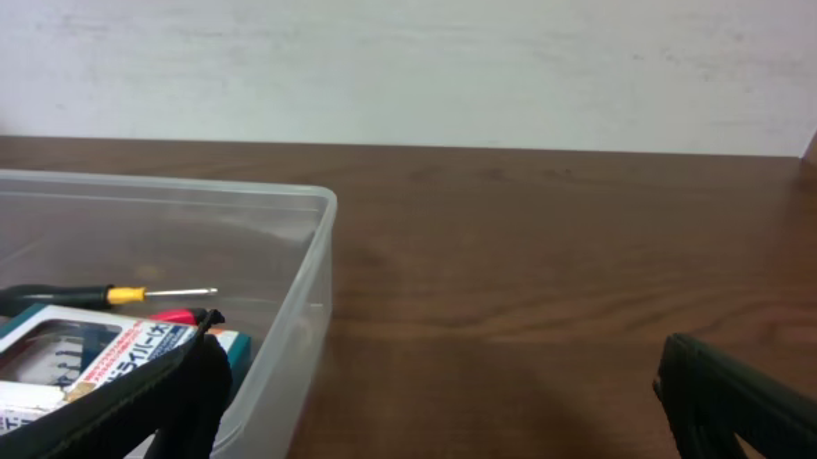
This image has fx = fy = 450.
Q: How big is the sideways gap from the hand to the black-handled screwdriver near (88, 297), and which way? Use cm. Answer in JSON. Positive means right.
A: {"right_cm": -25.0}
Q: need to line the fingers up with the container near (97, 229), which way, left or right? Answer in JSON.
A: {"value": "left"}
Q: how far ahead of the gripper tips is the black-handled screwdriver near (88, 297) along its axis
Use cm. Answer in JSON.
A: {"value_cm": 18.6}
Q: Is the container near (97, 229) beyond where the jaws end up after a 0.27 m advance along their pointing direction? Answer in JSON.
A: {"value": false}
